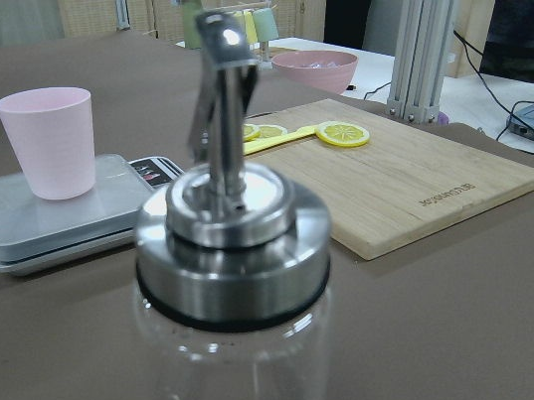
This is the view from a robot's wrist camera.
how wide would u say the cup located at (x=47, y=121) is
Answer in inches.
2.5
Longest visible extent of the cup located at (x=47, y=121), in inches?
4.0
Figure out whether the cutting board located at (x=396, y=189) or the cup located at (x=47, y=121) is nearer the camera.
cup
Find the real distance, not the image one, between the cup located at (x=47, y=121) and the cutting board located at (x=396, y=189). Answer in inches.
12.6
